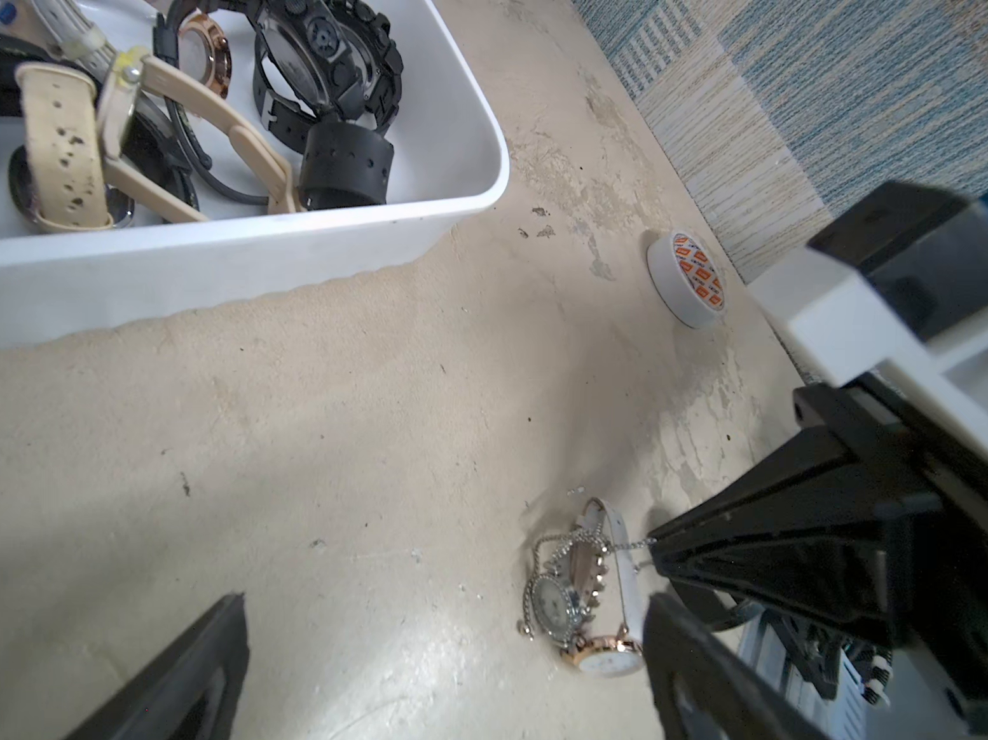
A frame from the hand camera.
What's the distance from the claw tips to the storage box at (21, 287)?
The fingertips are 0.114 m from the storage box.
